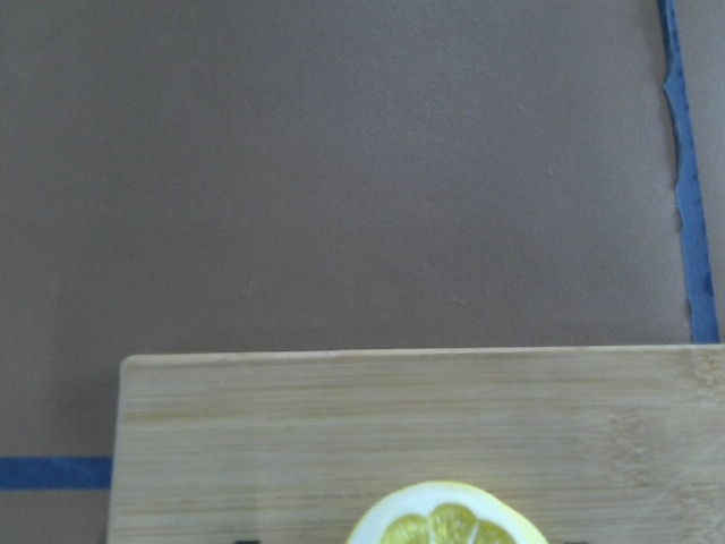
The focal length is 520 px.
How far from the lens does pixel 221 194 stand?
19.3 cm

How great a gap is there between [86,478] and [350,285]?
108 millimetres

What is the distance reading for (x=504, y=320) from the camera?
0.616 feet

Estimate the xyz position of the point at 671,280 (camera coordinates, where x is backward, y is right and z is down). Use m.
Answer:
(-0.193, 0.113, 0.004)

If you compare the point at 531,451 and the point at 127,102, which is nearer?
the point at 531,451

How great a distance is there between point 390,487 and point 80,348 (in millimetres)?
114

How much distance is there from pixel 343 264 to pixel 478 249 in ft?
0.164

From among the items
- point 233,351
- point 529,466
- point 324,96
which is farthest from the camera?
point 324,96

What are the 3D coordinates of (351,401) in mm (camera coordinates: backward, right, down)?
(-163, -4, 41)

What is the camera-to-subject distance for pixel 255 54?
20.5 cm

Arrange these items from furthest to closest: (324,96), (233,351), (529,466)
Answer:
(324,96) → (233,351) → (529,466)

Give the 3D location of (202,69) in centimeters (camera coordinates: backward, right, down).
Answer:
(-20.3, -6.3, -7.8)

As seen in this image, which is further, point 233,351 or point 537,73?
point 537,73

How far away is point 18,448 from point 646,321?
0.724ft

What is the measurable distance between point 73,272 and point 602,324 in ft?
0.623

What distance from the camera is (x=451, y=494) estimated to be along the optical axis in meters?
0.137

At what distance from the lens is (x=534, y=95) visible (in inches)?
8.14

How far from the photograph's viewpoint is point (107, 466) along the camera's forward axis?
0.172 m

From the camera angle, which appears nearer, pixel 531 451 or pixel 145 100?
pixel 531 451

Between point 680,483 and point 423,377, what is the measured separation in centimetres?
8.5

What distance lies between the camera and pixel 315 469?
0.519ft

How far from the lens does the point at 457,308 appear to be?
188mm

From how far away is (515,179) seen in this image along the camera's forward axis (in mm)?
199
